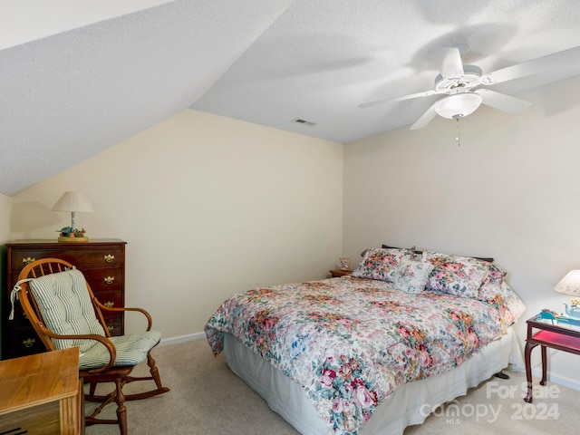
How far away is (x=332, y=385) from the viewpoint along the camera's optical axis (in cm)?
159

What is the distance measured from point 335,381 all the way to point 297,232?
2.74m

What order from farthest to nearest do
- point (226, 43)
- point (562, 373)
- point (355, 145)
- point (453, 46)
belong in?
point (355, 145)
point (562, 373)
point (453, 46)
point (226, 43)

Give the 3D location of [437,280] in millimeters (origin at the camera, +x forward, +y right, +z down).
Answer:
(2914, 1383, 591)

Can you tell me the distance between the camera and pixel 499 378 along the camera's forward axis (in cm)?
258

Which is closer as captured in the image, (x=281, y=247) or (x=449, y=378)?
(x=449, y=378)

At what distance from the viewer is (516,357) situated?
108 inches

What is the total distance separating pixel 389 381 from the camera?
165 centimetres

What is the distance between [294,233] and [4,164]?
3050 millimetres

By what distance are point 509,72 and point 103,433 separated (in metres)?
3.27

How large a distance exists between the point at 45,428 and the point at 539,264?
3448mm

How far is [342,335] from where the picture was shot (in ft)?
5.88

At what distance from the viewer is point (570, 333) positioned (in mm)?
2100

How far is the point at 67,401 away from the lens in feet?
3.70

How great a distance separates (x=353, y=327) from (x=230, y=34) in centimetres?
180

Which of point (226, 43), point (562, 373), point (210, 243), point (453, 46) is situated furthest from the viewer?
point (210, 243)

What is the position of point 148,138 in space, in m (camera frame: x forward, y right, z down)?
(3.17, -1.45, -0.81)

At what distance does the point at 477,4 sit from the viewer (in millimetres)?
1700

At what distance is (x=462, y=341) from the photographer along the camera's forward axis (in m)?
2.15

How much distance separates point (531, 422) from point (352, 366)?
142 centimetres

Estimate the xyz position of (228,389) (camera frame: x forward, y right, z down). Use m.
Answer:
(2.42, -0.48, 1.34)

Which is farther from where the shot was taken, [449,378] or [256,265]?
[256,265]

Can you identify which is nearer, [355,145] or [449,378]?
[449,378]
